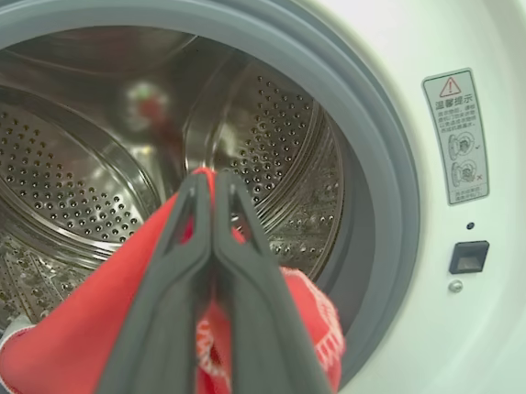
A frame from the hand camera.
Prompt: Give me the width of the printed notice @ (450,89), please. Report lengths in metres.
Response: Approximately 0.026 metres.

